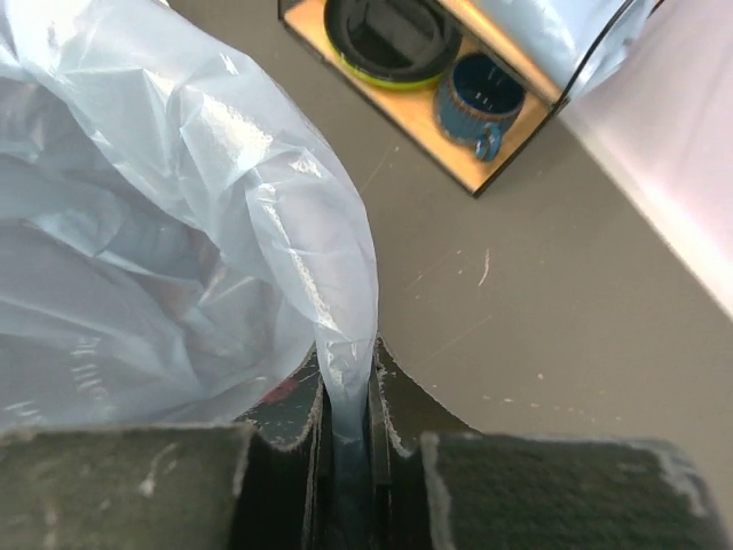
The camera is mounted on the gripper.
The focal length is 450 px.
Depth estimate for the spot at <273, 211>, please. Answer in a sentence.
The distance from the camera to the spot at <273, 211> is 106 millimeters.
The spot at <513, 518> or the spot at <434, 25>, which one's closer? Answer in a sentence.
The spot at <434, 25> and the spot at <513, 518> differ in depth, and the closer of them is the spot at <513, 518>.
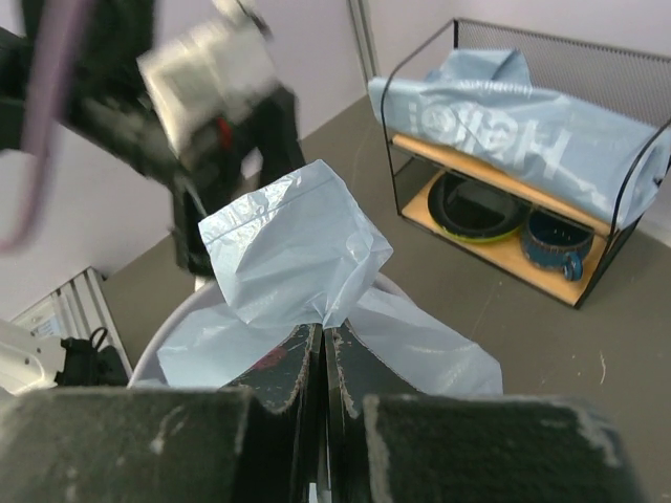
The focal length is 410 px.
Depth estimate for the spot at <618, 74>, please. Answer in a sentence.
The distance from the camera to the spot at <618, 74> is 449 millimeters.
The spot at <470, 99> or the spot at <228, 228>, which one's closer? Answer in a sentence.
The spot at <228, 228> and the spot at <470, 99> differ in depth, and the closer of them is the spot at <228, 228>.
